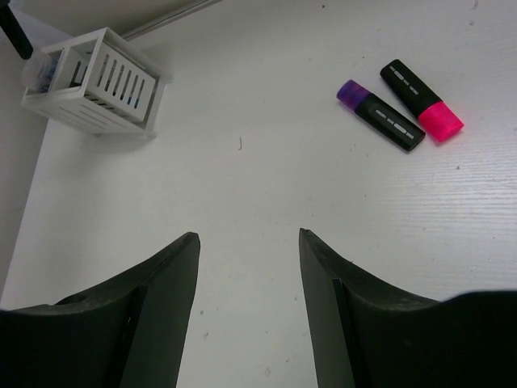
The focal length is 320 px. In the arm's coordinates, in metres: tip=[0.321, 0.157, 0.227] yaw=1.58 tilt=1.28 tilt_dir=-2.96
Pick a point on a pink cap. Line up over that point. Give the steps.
Pink cap: pixel (440, 123)
Going straight down, the gripper lands at: (359, 277)
Gap right in the image: about 0.096 m
Gap up in the image: about 0.132 m
Image right, in the arm's axes = (cos(yaw), sin(yaw)) = (cos(1.58), sin(1.58)) = (-0.009, 1.000)
Image up, in the arm's axes = (-sin(yaw), cos(yaw)) = (-1.000, -0.009)
Move = gap right * image right + gap up * image up = 0.096 * (-0.009, 1.000) + 0.132 * (-1.000, -0.009) = (-0.133, 0.095) m
Goal = tip + move = (0.321, 0.157) + (-0.133, 0.095) = (0.188, 0.252) m
Length of the move = sqrt((-0.133)^2 + 0.095^2) = 0.163 m
Lined up already (within 0.02 m)? 0.163 >= 0.02, so no
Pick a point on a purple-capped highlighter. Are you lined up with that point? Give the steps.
Purple-capped highlighter: pixel (367, 105)
Going straight down, the gripper lands at: (359, 277)
Gap right in the image: about 0.035 m
Gap up in the image: about 0.173 m
Image right, in the arm's axes = (cos(yaw), sin(yaw)) = (cos(1.58), sin(1.58)) = (-0.009, 1.000)
Image up, in the arm's axes = (-sin(yaw), cos(yaw)) = (-1.000, -0.009)
Move = gap right * image right + gap up * image up = 0.035 * (-0.009, 1.000) + 0.173 * (-1.000, -0.009) = (-0.173, 0.033) m
Goal = tip + move = (0.321, 0.157) + (-0.173, 0.033) = (0.148, 0.190) m
Length of the move = sqrt((-0.173)^2 + 0.033^2) = 0.176 m
Lined up (within 0.02 m)? 0.176 >= 0.02, so no
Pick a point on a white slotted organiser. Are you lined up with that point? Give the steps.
White slotted organiser: pixel (107, 86)
Going straight down, the gripper lands at: (359, 277)
Gap right in the image: about -0.292 m
Gap up in the image: about 0.269 m
Image right, in the arm's axes = (cos(yaw), sin(yaw)) = (cos(1.58), sin(1.58)) = (-0.009, 1.000)
Image up, in the arm's axes = (-sin(yaw), cos(yaw)) = (-1.000, -0.009)
Move = gap right * image right + gap up * image up = -0.292 * (-0.009, 1.000) + 0.269 * (-1.000, -0.009) = (-0.266, -0.294) m
Goal = tip + move = (0.321, 0.157) + (-0.266, -0.294) = (0.055, -0.137) m
Length of the move = sqrt((-0.266)^2 + (-0.294)^2) = 0.396 m
Lined up (within 0.02 m)? 0.396 >= 0.02, so no
